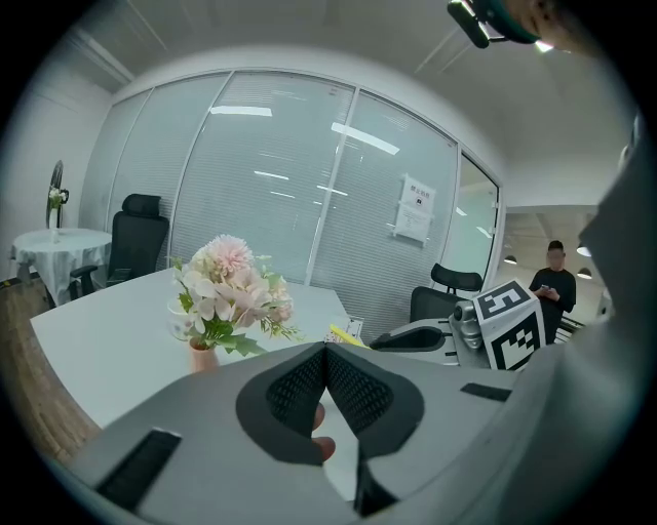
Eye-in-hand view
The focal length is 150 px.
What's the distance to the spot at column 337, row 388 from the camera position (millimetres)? 79 millimetres
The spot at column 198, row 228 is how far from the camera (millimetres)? 897 millimetres
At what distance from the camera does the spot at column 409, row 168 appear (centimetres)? 104 centimetres
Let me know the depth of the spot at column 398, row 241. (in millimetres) 1120 millimetres
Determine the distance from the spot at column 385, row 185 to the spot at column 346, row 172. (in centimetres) 30 centimetres
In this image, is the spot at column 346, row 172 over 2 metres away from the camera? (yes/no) No
